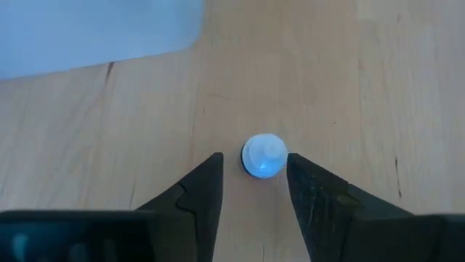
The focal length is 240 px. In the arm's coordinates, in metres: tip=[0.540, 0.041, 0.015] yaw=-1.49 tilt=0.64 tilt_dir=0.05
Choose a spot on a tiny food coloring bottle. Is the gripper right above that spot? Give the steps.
Tiny food coloring bottle: pixel (264, 154)
Spot straight below the gripper: (252, 171)
Error right in the picture ~ 0.006 m
Error up in the picture ~ 0.008 m
Picture right, in the arm's axes = (cos(yaw), sin(yaw)) = (cos(-1.49), sin(-1.49)) = (0.081, -0.997)
Picture up, in the arm's axes = (-sin(yaw), cos(yaw)) = (0.997, 0.081)
Move = error right * picture right + error up * picture up = 0.006 * (0.081, -0.997) + 0.008 * (0.997, 0.081) = (0.008, -0.005) m
Goal = tip + move = (0.540, 0.041) + (0.008, -0.005) = (0.548, 0.036) m
Distance to move = sqrt(0.008**2 + (-0.005)**2) = 0.009 m
Lined up (within 0.02 m)? 0.009 < 0.02, so yes
